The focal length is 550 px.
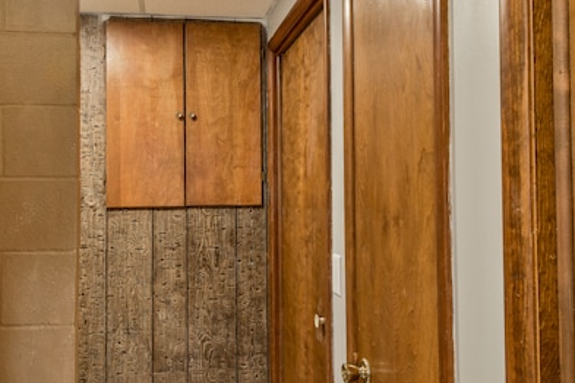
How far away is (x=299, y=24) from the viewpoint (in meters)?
2.26

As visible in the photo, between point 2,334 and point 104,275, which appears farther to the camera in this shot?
point 104,275

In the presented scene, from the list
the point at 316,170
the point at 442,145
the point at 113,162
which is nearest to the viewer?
the point at 442,145

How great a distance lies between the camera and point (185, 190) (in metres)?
2.70

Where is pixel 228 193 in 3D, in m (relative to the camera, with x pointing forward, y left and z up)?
(2.77, 0.30, -0.01)

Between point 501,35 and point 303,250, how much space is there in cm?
154

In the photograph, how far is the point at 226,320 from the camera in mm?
2775

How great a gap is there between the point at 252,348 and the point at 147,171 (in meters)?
1.05

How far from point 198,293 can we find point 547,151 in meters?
2.15

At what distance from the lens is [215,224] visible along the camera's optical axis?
277 centimetres

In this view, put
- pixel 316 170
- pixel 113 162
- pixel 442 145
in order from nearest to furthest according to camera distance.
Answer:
pixel 442 145 < pixel 316 170 < pixel 113 162

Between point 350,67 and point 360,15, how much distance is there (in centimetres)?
15

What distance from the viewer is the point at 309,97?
2.24 m

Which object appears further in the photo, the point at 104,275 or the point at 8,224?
the point at 104,275

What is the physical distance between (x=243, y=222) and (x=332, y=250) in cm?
106

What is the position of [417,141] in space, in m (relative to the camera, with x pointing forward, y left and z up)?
(1.20, -0.27, 0.11)

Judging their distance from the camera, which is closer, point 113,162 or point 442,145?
point 442,145

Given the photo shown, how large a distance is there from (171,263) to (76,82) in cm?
164

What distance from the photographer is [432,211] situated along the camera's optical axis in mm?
1147

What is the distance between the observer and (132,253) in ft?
8.74

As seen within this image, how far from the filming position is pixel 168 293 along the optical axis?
2.70 metres

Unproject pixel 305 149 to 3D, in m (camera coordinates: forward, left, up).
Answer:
(2.29, -0.07, 0.17)

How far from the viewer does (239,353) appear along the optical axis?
2785 millimetres
